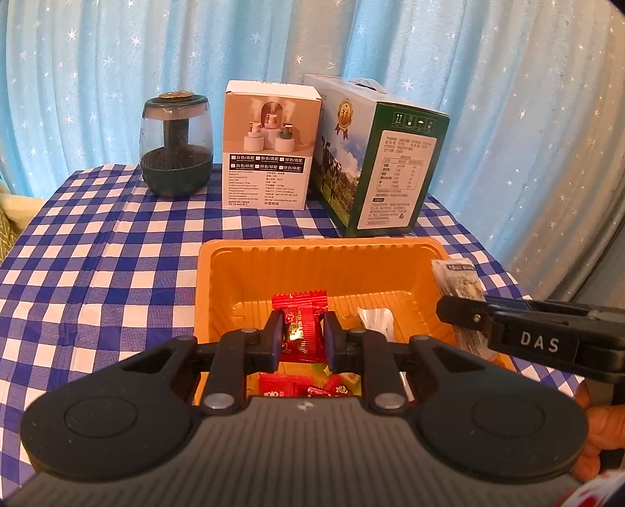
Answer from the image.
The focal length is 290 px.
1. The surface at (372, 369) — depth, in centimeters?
7.4 centimeters
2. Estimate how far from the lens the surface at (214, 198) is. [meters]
0.463 meters
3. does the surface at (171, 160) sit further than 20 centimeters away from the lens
Yes
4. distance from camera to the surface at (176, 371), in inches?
2.7 inches
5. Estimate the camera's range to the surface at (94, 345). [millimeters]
226 millimeters
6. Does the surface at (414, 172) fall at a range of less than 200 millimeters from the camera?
No
